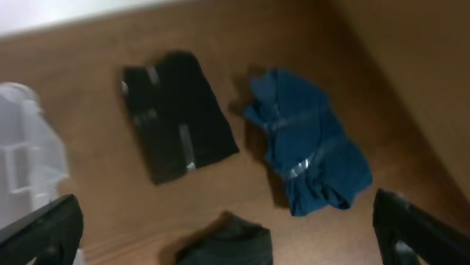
Query: How far does the black garment at pixel x=179, y=120 sit to either side of the jaws? Tell me briefly.
Result: Something like 0.054 meters left.
Query: The teal garment at pixel x=317, y=159 right of the gripper? Answer yes or no.
Result: Yes.
Query: How much further along its pointing direction must the tool tip go to reach the level of the black garment at pixel x=179, y=120? Tell me briefly.
Result: About 0.296 meters, forward only.
Query: Give the along-axis distance from the fingertip plane to the teal garment at pixel x=317, y=159. Tell me briefly.
Result: 0.259 meters more.
